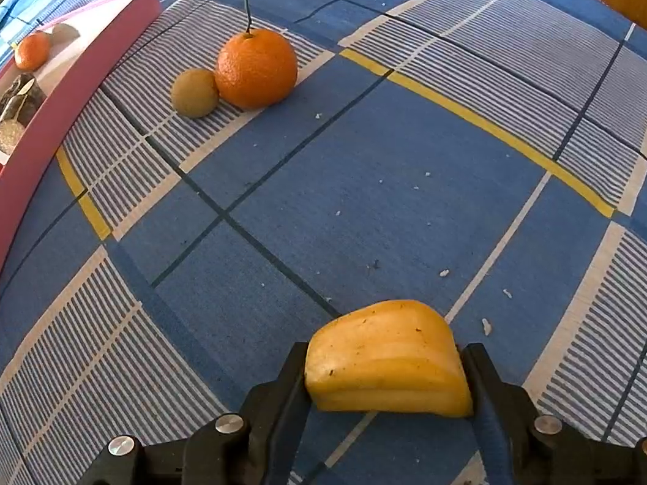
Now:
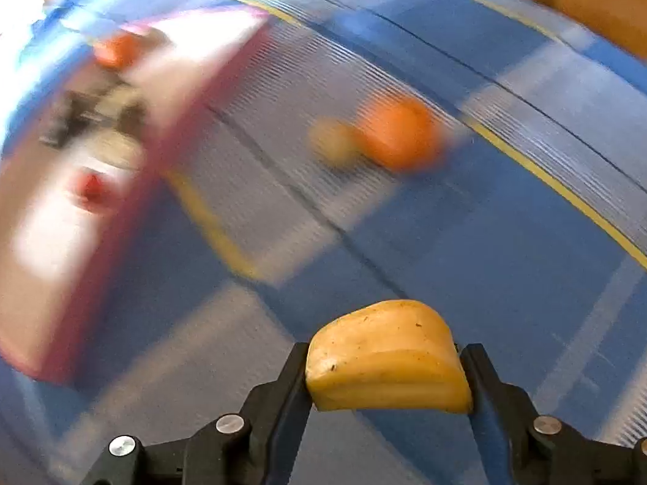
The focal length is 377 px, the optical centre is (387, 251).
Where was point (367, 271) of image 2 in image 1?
[217, 216]
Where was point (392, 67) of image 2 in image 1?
[271, 14]
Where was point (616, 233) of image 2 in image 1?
[527, 148]
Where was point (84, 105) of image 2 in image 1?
out of view
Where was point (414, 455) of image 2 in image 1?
hidden
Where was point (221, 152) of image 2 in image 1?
[98, 123]
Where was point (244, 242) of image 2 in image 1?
[106, 205]
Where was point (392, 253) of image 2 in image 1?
[245, 193]
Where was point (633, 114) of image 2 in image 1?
[549, 31]
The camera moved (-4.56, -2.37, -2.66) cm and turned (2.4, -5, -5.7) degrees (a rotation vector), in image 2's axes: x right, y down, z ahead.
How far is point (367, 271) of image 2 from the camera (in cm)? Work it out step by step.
Same point in image 1: (217, 216)
Lens distortion: too large to triangulate
Depth by eye ≈ 17.4 cm
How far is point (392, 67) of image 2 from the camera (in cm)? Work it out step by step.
Same point in image 1: (271, 14)
Lens distortion: too large to triangulate
Depth by eye ≈ 24.0 cm
